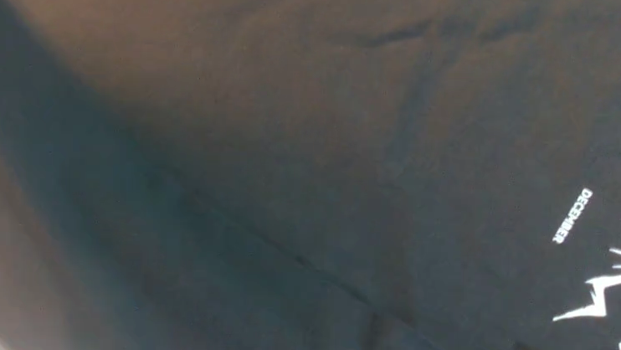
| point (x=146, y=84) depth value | 40.2 centimeters |
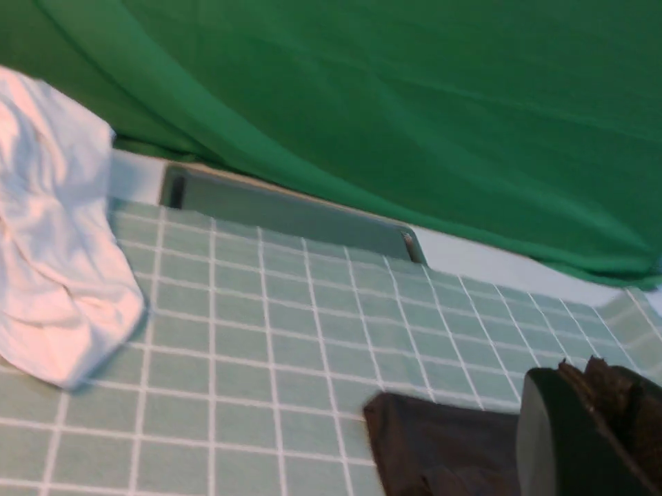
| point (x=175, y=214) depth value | 59.7 centimeters |
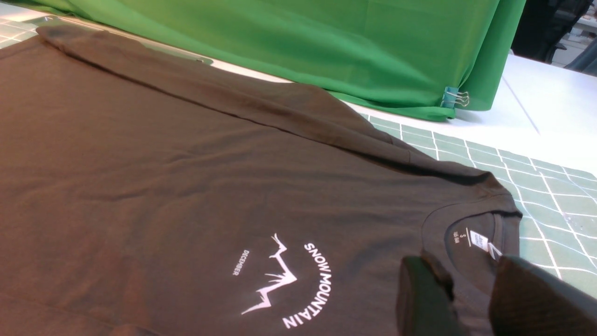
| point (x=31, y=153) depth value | 40.5 centimeters |
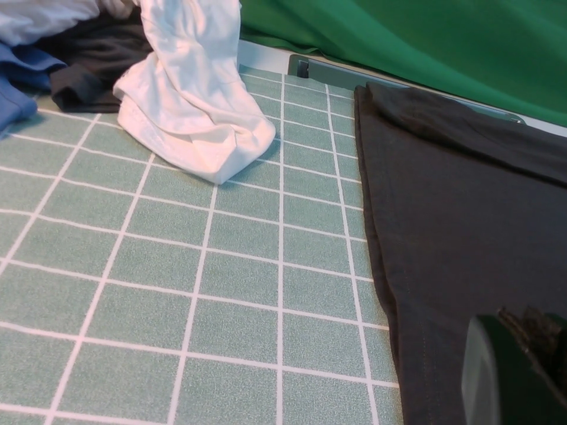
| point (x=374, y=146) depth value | 48.0 centimeters |
